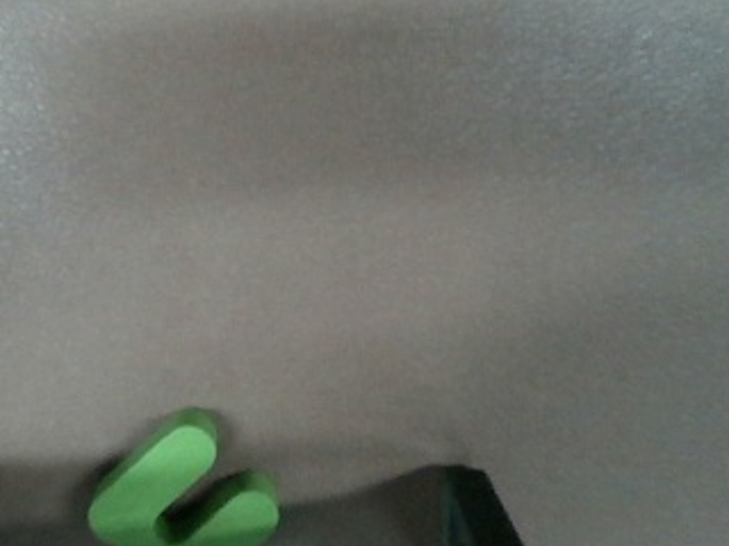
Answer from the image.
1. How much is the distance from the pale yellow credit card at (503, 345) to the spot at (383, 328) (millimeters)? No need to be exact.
Not found.
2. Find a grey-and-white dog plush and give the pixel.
No grey-and-white dog plush visible.
